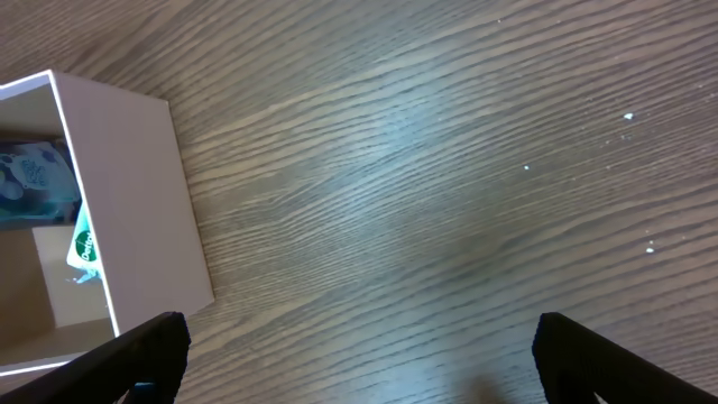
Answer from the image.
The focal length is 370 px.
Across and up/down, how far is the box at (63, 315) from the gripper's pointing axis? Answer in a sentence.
It's 29.6 centimeters left and 18.5 centimeters down.
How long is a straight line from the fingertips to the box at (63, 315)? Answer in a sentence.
I'd put it at 40.6 centimeters.
